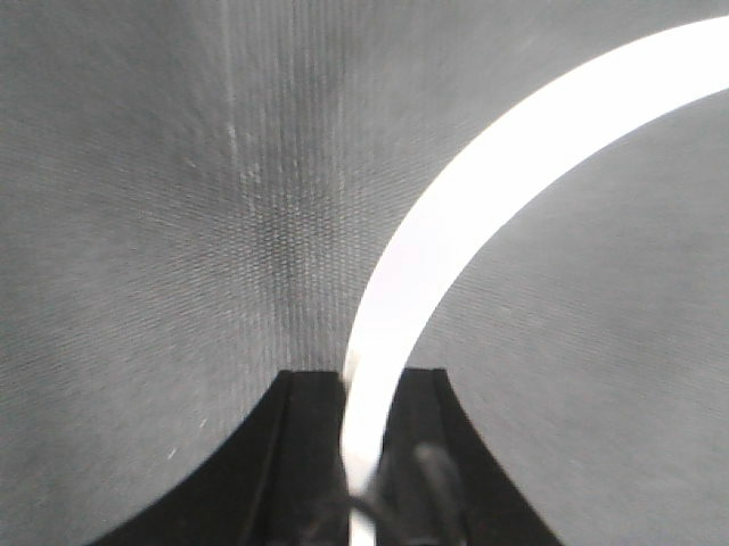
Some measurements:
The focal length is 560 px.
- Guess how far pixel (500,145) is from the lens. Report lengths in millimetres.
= 94
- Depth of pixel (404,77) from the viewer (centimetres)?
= 17.7
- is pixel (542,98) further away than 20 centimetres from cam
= No.
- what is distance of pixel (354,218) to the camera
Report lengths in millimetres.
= 187
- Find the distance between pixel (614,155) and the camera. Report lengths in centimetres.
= 18.6
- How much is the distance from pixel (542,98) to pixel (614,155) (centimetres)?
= 10.5
